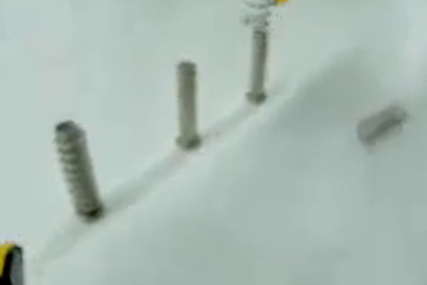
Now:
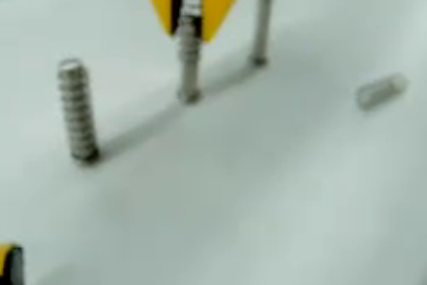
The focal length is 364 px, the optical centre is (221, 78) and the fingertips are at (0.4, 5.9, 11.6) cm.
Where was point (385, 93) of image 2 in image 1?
[390, 123]
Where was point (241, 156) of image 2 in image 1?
[244, 201]
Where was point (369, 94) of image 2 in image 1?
[373, 126]
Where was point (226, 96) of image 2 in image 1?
[227, 137]
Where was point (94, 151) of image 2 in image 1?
[97, 206]
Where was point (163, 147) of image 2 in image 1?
[165, 198]
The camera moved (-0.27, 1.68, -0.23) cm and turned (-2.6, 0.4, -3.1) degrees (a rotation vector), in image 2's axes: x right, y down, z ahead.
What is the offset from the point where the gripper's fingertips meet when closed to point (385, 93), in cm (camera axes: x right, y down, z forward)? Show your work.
In image 1: (390, 123)
Lens distortion: too large to triangulate
Depth ≈ 25.4 cm
Right of the camera ≈ 12.3 cm
Down from the camera ≈ 1.1 cm
Offset = (right, down, depth) - fingertips = (12.3, 1.1, 25.4) - (0.4, 5.9, 11.6) = (11.9, -4.8, 13.8) cm
If I closed now, would that point be between the fingertips? no
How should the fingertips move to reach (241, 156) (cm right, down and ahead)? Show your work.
In image 1: (244, 201)
Lens distortion: too large to triangulate
Depth ≈ 19.7 cm
Right of the camera = (x - centre x) × depth / focal length = (241 - 221) × 19.7 / 364 = 1.1 cm
Down from the camera = (y - centre y) × depth / focal length = (156 - 78) × 19.7 / 364 = 4.2 cm
Offset = (right, down, depth) - fingertips = (1.1, 4.2, 19.7) - (0.4, 5.9, 11.6) = (0.7, -1.7, 8.1) cm
If I closed now, would that point be between the fingertips? no
